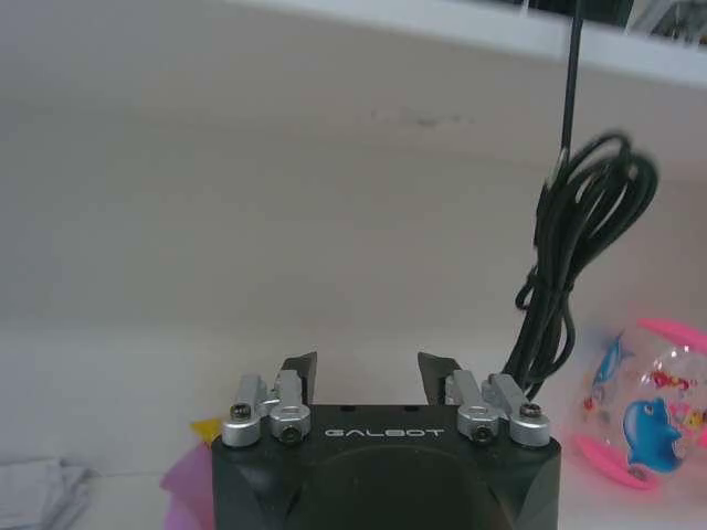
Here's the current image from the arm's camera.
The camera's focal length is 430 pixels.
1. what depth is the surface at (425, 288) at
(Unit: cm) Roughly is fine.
45 centimetres
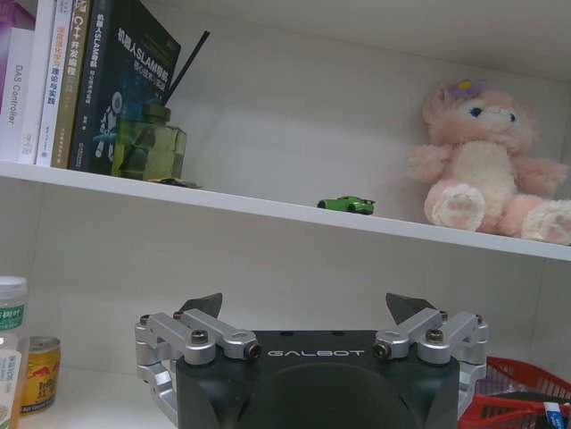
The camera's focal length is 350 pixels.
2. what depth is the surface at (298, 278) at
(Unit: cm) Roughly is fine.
66 centimetres
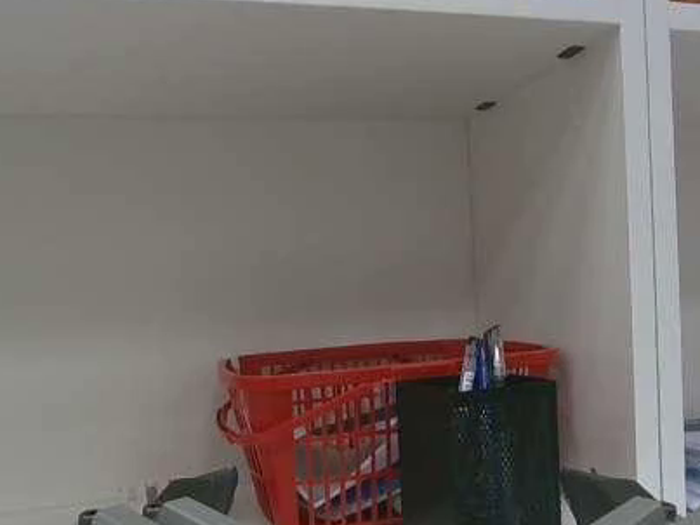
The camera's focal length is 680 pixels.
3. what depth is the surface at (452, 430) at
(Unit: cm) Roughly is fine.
36 centimetres
